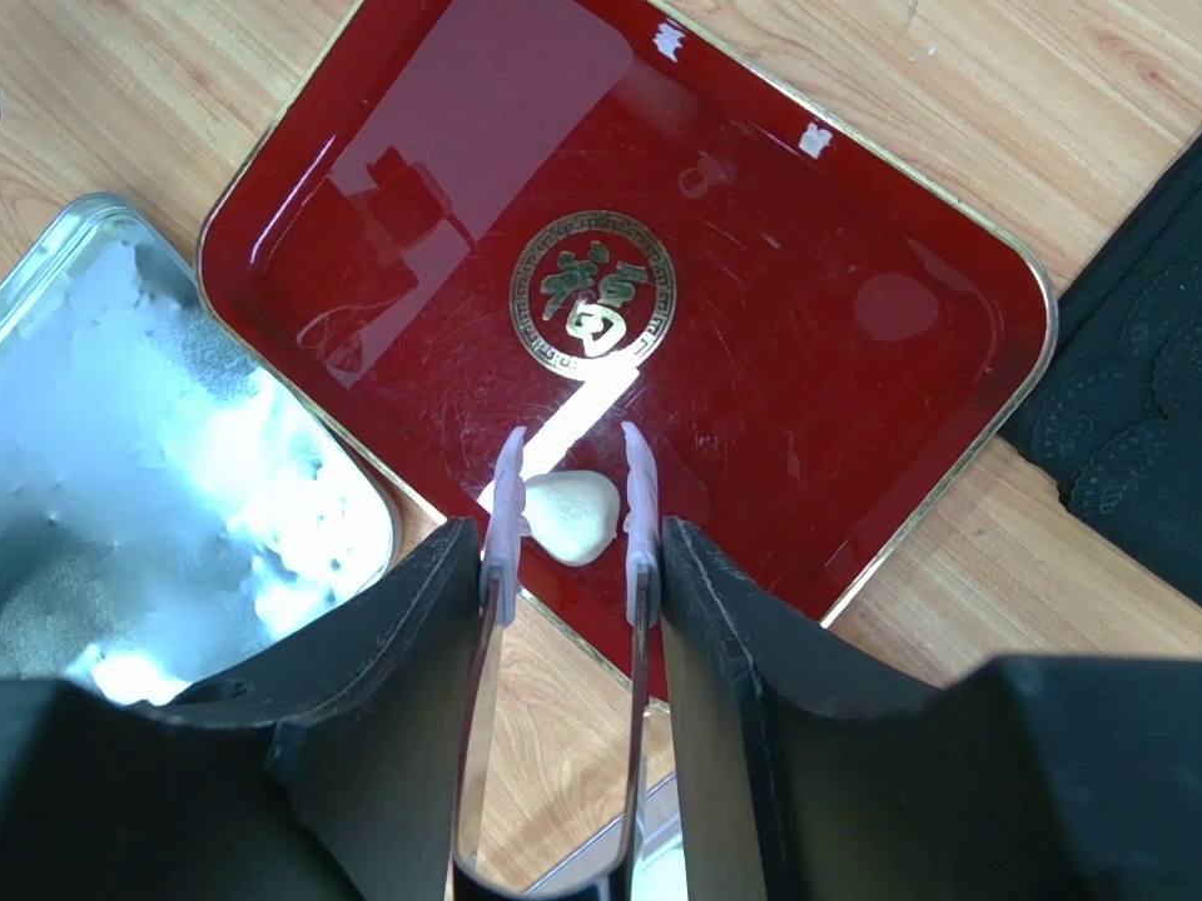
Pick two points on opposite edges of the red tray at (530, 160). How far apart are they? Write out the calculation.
True span ≈ 23.9 cm
Edge pixels: (302, 89), (923, 511)
Span in pixels = √((923 - 302)² + (511 - 89)²) = 751 px
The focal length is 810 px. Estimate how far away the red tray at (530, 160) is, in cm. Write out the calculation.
Distance = focal length × true span / span in pixels = 810 × 23.9 / 751 = 25.8 cm
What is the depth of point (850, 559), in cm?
23.5
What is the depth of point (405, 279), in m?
0.278
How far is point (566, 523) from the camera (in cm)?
24.4
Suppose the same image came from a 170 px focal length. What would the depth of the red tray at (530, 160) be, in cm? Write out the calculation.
Distance = focal length × true span / span in pixels = 170 × 23.9 / 751 = 5.4 cm
